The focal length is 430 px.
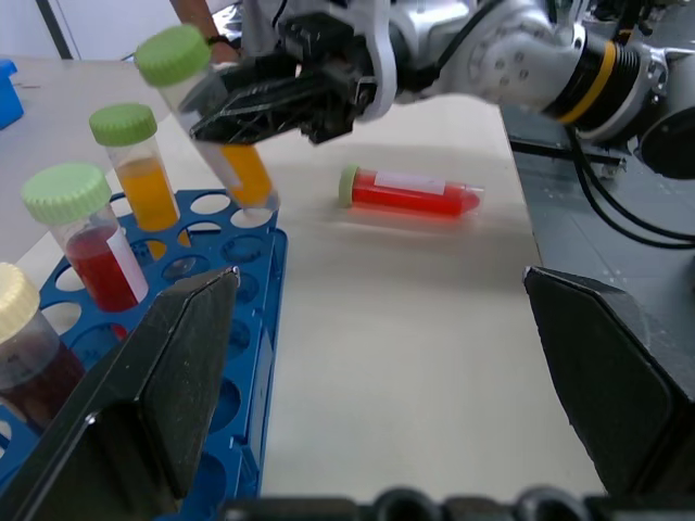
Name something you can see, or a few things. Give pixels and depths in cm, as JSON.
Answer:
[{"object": "green cap", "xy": [124, 125], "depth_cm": 22.9}]

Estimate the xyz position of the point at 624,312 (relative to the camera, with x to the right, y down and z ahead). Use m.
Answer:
(0.046, 0.008, 0.070)

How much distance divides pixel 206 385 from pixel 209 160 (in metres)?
0.188

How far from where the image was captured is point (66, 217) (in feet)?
0.592

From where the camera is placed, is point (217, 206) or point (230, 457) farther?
point (217, 206)

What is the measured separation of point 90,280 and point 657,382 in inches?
8.96

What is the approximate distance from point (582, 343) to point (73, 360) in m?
0.185

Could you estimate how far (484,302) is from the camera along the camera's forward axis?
281 mm

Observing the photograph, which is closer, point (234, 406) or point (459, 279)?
point (234, 406)

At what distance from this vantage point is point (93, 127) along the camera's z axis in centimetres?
23.0

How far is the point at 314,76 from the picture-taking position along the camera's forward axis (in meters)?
0.225

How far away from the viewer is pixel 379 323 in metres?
0.271

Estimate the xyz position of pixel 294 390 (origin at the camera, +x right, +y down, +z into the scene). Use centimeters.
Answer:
(-2.9, 7.1, 23.8)

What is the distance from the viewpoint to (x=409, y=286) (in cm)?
29.5

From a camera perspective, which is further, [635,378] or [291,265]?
[291,265]

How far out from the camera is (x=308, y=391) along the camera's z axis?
0.238 m

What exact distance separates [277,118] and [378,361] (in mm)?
147

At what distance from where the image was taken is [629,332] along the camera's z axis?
0.216ft
